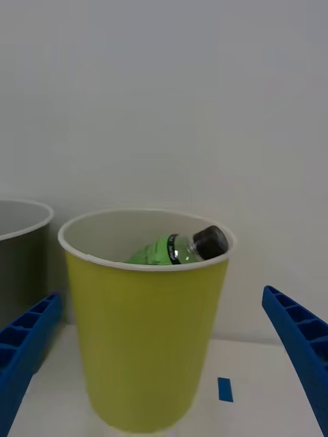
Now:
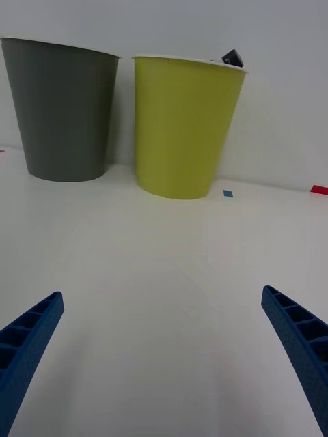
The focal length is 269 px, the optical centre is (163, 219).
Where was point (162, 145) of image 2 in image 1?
[111, 368]
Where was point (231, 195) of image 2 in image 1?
[228, 394]
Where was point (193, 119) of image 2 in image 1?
[154, 337]
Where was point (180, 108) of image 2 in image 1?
[131, 327]
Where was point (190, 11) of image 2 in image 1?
[148, 148]
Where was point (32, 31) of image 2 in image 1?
out of view
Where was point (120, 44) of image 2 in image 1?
[60, 189]
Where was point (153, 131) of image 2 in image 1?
[95, 346]
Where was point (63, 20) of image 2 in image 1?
out of view
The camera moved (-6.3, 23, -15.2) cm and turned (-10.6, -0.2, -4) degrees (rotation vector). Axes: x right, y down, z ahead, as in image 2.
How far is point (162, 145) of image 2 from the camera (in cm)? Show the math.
In image 1: (111, 368)
Lens distortion: small
Corrected for the turn = (111, 368) rotated by (10.6, 0.2, 4) degrees = (108, 305)
Parallax in y = 305 - 145 = 160 px
Pixels from centre = 305 - 219 = 86 px
Depth = (focal length · move down - pixels from centre · move ahead) / parallax = (269 · 23 - 86 · (-15.2)) / 160 = (6187 - (-1307.2)) / 160 = 7494.2 / 160 = 46.8 cm
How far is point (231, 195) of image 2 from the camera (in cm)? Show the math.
In image 1: (228, 394)
Lens distortion: too large to triangulate
Depth ≈ 56.3 cm
